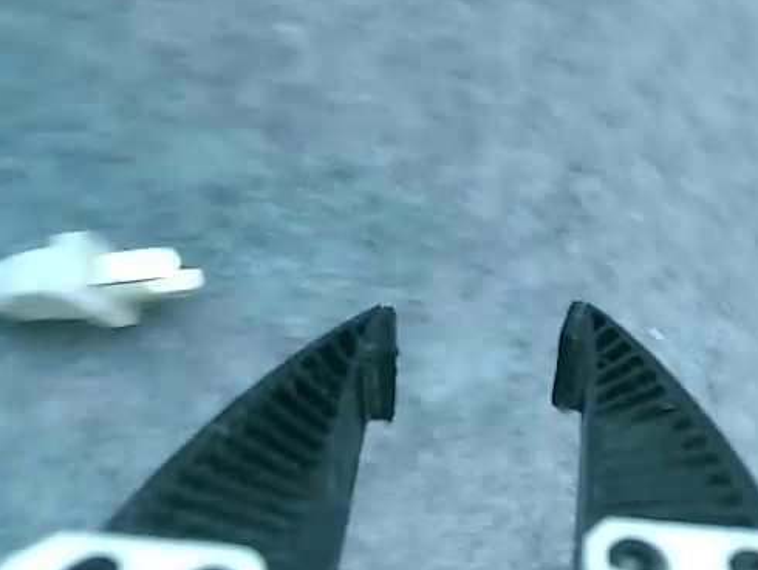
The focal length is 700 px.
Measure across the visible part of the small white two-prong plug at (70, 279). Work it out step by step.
Physical span ≈ 1.9 cm
Opposite edges: (67, 319), (74, 233)
Span in the image = √((74 − 67)² + (319 − 233)²) = 86 px
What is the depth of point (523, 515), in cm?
16.6
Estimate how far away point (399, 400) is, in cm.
16.0
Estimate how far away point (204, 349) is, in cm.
15.4
